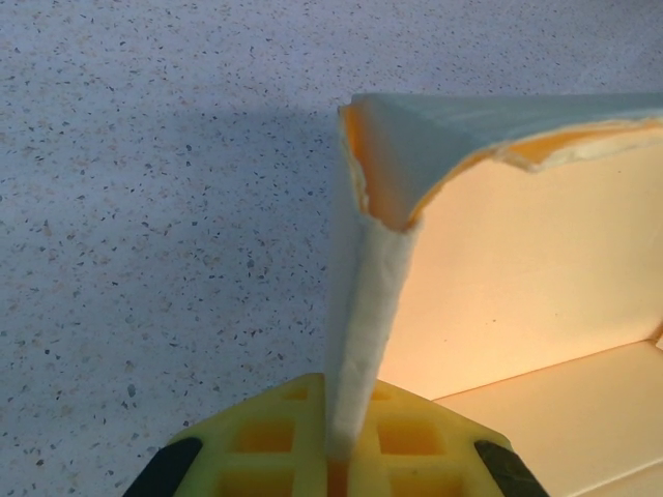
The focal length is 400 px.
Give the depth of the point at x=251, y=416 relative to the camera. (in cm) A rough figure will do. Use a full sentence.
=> In this image, the depth of the point at x=251, y=416 is roughly 7 cm.
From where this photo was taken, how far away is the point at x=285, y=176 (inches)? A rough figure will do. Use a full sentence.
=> The point at x=285, y=176 has a depth from the camera of 10 in.
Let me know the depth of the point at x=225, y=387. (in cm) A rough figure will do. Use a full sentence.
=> The distance from the camera to the point at x=225, y=387 is 20 cm.
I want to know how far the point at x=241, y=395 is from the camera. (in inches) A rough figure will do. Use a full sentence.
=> The point at x=241, y=395 appears at a camera distance of 8 in.
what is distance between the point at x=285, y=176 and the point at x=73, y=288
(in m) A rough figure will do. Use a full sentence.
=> Between the point at x=285, y=176 and the point at x=73, y=288, the distance is 0.13 m.
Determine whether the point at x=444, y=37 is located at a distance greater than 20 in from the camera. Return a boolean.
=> false
